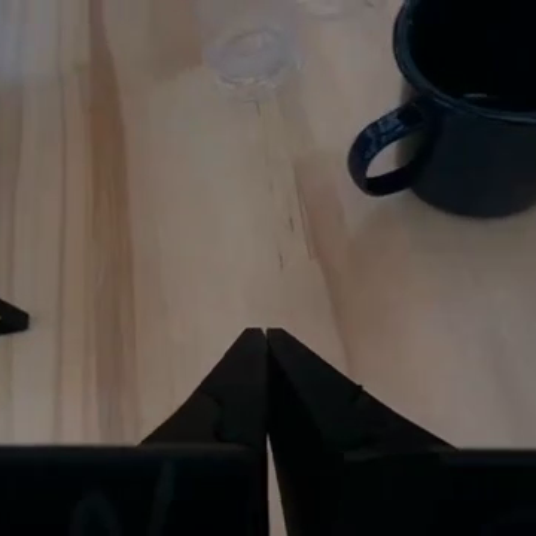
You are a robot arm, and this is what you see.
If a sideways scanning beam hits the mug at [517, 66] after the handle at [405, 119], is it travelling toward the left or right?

right

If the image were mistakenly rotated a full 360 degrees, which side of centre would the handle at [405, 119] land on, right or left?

right

